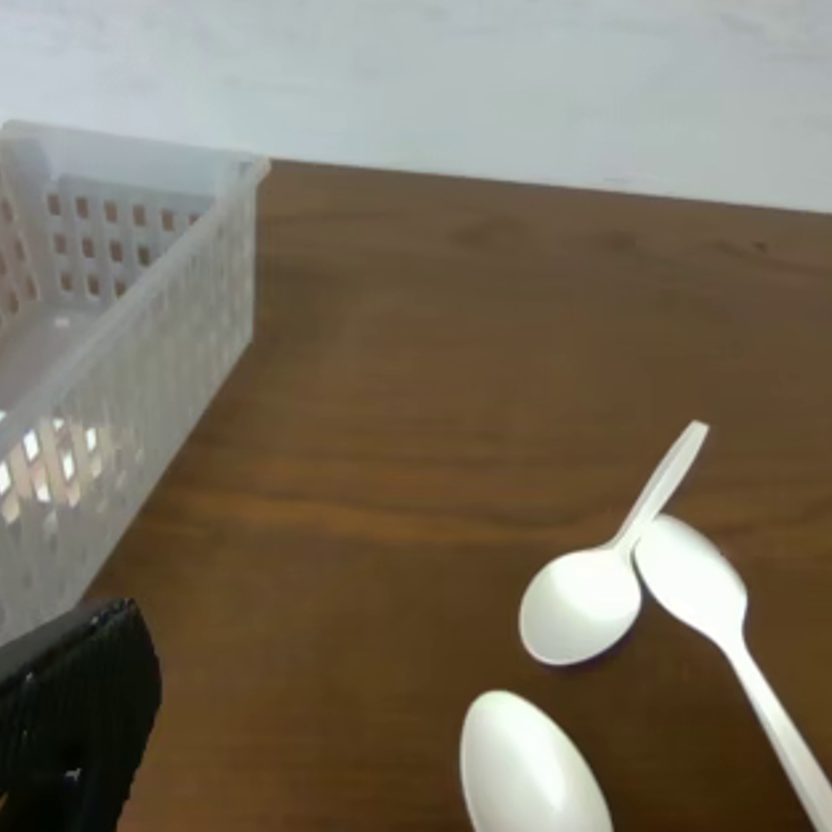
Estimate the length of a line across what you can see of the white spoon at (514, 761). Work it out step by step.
Actual span: about 3.6 cm
Edge pixels: (461, 761), (583, 761)
Span in pixels = 583 - 461 = 122 px
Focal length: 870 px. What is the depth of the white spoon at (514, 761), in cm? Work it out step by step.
Distance from the camera = focal length * actual span / span in pixels = 870 * 3.6 / 122 = 25.7 cm
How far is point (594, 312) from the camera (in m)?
0.485
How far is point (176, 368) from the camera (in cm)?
32.7
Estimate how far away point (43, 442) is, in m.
0.239
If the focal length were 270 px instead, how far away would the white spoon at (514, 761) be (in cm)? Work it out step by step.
Distance from the camera = focal length * actual span / span in pixels = 270 * 3.6 / 122 = 8.0 cm
